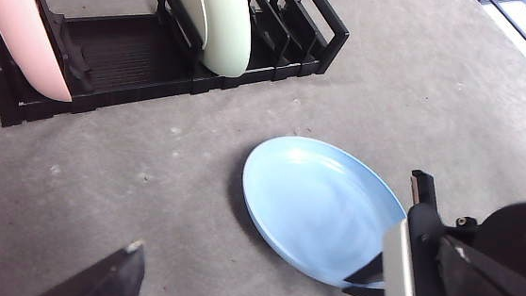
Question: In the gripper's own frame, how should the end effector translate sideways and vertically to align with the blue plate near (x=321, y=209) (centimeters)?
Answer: 3.2 centimeters to the right; 16.2 centimeters down

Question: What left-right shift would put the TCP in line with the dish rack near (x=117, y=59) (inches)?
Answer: 7.8 inches to the left

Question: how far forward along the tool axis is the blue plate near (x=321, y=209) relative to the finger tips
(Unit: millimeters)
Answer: roughly 324 millimeters

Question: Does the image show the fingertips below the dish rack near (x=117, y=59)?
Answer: yes

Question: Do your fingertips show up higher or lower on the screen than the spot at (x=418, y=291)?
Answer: higher

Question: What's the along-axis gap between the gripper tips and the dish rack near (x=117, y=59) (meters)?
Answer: roughly 0.385 meters

